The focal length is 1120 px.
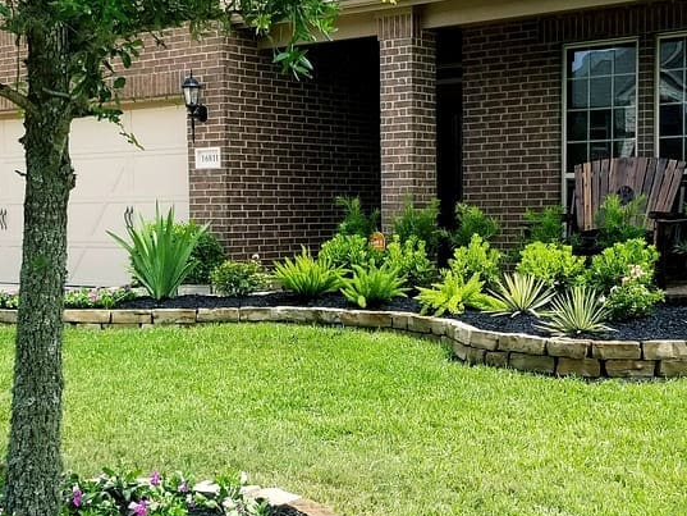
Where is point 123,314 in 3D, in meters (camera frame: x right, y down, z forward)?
(-1.91, 0.49, 9.72)

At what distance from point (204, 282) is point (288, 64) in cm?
804

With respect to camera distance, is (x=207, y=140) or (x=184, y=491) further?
(x=207, y=140)

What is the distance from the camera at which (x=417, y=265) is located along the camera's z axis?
9.62m

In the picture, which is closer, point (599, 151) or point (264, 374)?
point (264, 374)

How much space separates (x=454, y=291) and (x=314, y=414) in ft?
8.77

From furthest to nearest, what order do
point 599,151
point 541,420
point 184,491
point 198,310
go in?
point 599,151, point 198,310, point 541,420, point 184,491

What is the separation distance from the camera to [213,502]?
151 inches

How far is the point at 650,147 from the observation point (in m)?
11.0

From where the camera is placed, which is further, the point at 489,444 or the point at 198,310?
the point at 198,310

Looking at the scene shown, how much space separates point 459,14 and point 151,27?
742cm

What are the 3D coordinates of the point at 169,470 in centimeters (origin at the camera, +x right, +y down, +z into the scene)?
(-78, 95, 496)

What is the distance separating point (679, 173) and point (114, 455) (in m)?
6.23

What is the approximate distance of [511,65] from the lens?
11.9 m

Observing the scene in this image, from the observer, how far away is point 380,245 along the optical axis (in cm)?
1019

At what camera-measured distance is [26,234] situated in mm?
3587

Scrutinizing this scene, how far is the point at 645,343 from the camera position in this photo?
6.85 metres

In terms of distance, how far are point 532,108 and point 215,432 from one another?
6.97 metres

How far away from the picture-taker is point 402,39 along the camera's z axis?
427 inches

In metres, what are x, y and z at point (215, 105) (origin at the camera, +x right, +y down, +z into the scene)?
(-1.36, -1.61, 11.94)

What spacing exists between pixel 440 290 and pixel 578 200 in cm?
215

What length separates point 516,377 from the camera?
22.7ft

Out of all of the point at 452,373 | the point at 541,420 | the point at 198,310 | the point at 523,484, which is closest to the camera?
the point at 523,484
